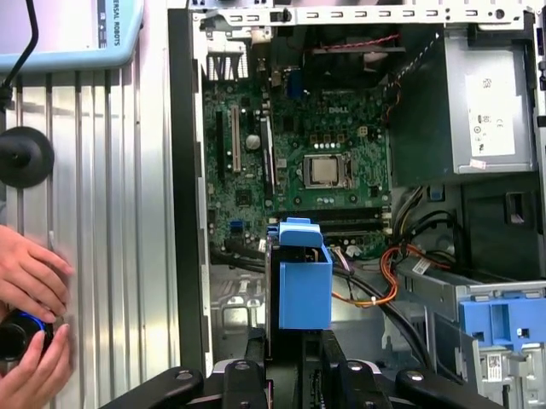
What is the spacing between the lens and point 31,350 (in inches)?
15.43

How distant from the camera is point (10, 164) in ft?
1.42

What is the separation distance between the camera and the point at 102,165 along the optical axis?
0.46 metres

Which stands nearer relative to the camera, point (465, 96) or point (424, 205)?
point (465, 96)

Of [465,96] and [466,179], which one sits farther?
[466,179]

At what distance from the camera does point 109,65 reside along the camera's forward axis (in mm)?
428

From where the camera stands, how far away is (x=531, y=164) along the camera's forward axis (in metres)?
0.32

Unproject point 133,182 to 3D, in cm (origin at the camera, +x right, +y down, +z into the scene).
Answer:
(-19.2, -3.6, 46.0)

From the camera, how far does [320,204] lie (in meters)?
0.45

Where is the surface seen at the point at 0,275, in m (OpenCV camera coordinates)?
(-0.328, 0.081, 0.401)

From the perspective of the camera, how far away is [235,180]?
447 millimetres

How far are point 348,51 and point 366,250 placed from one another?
251mm

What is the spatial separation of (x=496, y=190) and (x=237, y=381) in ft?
1.37

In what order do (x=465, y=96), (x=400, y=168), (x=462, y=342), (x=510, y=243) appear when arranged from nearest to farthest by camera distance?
(x=462, y=342) → (x=465, y=96) → (x=510, y=243) → (x=400, y=168)

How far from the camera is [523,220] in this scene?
12.54 inches

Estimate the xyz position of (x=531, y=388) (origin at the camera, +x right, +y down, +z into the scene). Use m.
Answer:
(0.237, 0.165, 0.306)

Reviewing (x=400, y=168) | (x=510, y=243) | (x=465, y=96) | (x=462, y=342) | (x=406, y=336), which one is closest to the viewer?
(x=462, y=342)

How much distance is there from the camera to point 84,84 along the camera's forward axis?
459mm

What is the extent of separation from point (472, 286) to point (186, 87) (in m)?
0.31

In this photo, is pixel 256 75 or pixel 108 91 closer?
pixel 256 75

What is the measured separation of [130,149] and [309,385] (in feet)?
1.38

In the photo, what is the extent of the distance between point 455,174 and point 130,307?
0.42 metres

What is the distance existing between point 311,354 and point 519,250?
1.120 ft
